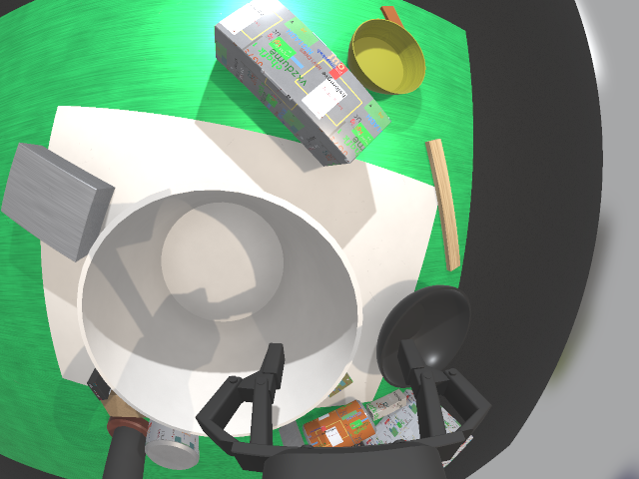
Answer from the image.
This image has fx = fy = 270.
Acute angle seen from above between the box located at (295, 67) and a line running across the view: 46°
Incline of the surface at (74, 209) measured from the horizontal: 0°
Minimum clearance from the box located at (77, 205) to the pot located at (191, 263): 7.0 cm
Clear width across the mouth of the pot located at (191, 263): 18.7 cm
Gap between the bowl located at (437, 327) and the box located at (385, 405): 8.0 cm
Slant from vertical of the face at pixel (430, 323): 51°
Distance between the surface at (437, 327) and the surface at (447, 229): 17.2 cm
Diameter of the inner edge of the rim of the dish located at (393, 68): 10.6 cm
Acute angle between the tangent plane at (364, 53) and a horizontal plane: 0°
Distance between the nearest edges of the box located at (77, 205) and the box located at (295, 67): 18.6 cm
